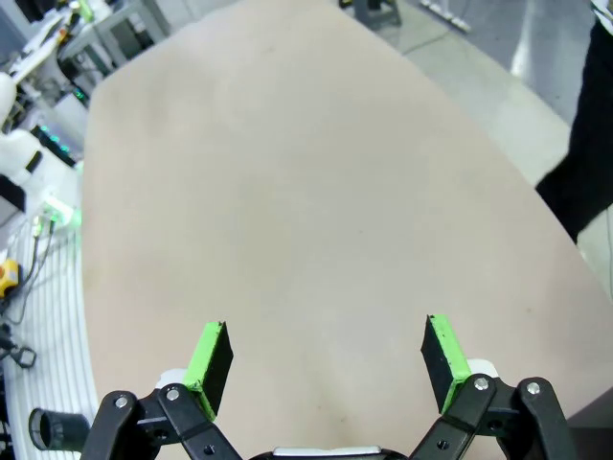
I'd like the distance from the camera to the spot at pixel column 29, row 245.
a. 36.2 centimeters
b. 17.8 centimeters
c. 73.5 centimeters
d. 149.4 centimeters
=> c
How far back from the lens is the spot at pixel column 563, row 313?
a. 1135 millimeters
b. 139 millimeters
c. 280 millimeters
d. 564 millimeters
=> c
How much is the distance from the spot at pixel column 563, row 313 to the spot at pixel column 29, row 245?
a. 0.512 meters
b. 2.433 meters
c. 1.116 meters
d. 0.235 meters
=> c
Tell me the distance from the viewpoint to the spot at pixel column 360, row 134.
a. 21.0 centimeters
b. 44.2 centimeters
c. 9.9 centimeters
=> b
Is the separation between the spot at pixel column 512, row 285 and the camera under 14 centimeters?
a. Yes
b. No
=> b
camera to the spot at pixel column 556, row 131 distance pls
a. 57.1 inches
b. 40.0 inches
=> b
